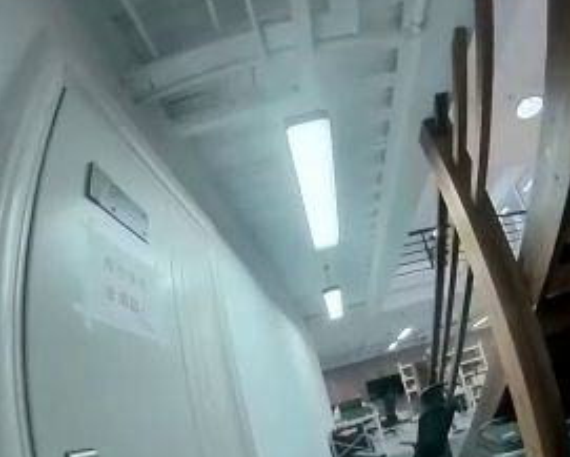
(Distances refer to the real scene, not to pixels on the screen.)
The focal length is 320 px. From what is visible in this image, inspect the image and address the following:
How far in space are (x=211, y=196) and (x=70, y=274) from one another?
4.211 ft

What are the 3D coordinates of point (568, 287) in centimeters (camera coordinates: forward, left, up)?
(97.9, -113.9, -15.1)

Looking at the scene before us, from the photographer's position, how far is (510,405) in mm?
1286

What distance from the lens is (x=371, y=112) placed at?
178.8 cm

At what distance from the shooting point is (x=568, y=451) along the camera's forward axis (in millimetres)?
683

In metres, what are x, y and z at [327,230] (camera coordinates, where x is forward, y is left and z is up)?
(2.107, -0.269, -0.008)

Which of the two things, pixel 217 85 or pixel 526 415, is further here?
pixel 217 85

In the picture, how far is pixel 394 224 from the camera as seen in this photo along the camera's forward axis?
97.75 inches

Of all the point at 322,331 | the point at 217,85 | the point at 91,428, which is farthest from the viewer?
the point at 322,331

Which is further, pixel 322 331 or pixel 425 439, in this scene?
pixel 322 331

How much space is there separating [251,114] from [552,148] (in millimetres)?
1098

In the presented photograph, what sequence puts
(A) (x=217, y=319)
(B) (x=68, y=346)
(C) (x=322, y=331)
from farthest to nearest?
(C) (x=322, y=331) > (A) (x=217, y=319) > (B) (x=68, y=346)

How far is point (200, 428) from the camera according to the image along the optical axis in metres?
0.84

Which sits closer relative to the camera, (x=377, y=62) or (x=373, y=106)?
(x=377, y=62)

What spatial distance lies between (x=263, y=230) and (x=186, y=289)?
58.69 inches

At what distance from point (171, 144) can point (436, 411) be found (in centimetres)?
197.4

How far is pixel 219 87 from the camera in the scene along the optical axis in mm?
1509

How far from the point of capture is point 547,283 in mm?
941

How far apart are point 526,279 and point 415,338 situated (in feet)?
8.37

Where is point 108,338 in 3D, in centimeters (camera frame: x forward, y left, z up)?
(65.1, 39.7, -21.2)

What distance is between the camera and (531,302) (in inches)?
39.63

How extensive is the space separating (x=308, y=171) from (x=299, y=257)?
5.219 feet

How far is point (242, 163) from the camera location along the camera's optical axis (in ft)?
6.47
